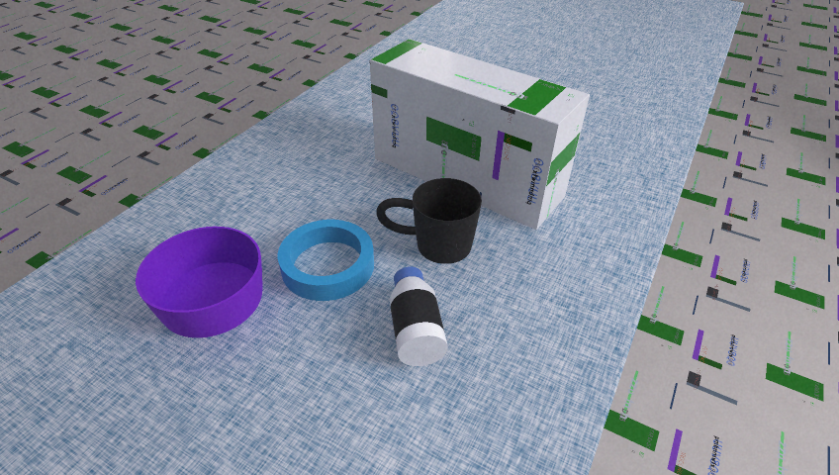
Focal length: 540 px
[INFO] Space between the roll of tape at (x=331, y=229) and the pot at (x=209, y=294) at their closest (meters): 0.02
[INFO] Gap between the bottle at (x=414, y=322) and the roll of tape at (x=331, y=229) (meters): 0.03
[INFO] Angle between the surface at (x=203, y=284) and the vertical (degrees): 90
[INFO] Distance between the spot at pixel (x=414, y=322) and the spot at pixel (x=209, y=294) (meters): 0.23
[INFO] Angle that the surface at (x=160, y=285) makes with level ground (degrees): 80
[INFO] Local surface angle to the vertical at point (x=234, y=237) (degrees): 7
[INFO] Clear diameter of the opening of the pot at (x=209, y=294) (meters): 0.11
